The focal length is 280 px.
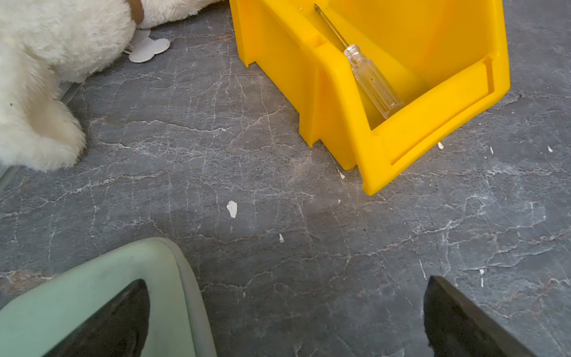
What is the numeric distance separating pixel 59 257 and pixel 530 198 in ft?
0.92

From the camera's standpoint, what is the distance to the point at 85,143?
19.2cm

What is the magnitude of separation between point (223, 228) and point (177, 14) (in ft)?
0.58

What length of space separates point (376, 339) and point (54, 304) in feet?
0.46

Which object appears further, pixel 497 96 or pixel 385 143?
pixel 497 96

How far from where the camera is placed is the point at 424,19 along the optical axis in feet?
0.63

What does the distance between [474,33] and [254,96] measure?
155 millimetres

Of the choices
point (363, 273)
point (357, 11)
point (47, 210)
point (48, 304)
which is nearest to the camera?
point (48, 304)

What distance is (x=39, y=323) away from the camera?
115mm

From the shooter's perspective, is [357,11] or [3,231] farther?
[357,11]

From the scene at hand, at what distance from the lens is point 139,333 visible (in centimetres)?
9.7

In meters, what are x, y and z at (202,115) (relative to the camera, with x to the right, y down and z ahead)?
(-0.063, -0.046, 0.205)

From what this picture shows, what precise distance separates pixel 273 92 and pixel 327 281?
0.435 ft

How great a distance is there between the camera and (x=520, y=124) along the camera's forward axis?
195mm

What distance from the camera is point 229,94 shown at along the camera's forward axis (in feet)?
0.70

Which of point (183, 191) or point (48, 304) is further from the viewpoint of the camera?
point (183, 191)

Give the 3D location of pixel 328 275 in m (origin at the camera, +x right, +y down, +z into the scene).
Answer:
(0.023, 0.047, 0.155)

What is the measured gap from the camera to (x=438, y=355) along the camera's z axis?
95 mm

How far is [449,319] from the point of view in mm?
86

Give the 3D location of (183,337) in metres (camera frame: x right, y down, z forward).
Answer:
(-0.040, 0.058, 0.118)

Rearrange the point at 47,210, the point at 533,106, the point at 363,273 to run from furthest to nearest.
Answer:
the point at 533,106
the point at 47,210
the point at 363,273

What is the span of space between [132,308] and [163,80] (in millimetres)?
181

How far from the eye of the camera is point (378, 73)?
0.20 metres
